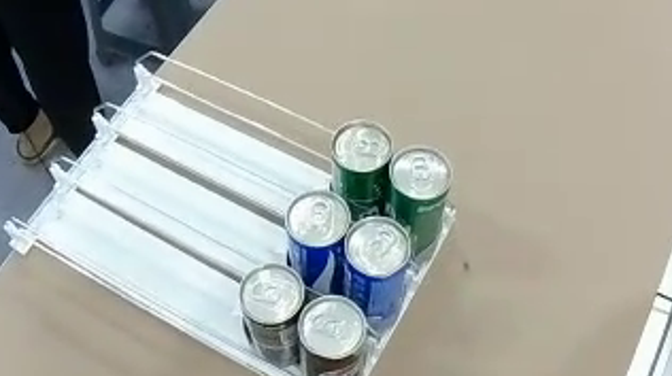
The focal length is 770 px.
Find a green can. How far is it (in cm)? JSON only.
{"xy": [420, 173], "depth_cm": 61.5}
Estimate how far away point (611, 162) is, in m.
0.776
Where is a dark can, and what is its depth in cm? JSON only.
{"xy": [330, 321], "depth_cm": 57.6}
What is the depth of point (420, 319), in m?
0.706
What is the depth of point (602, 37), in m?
0.858
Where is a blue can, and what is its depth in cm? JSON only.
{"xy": [315, 217], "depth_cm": 60.2}
